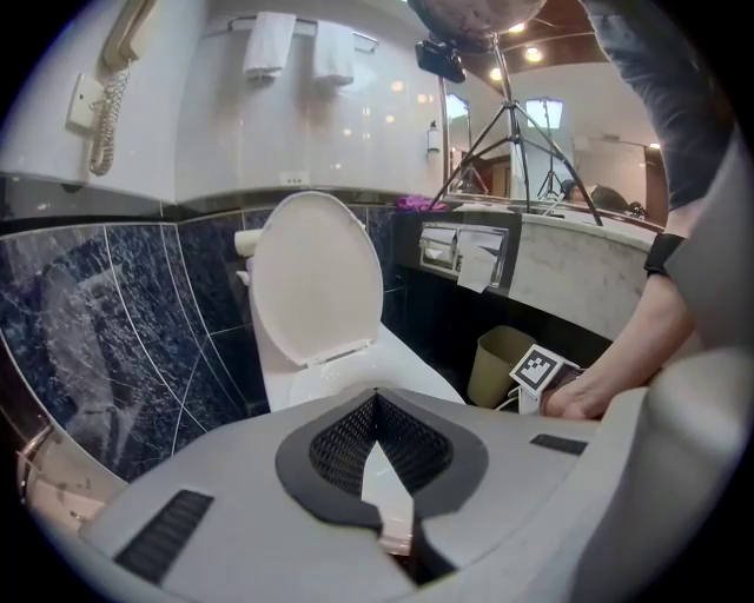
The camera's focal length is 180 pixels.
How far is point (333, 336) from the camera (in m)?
0.49
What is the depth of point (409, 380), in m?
0.42
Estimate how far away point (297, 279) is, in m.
0.43
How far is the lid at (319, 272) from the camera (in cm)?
47.9
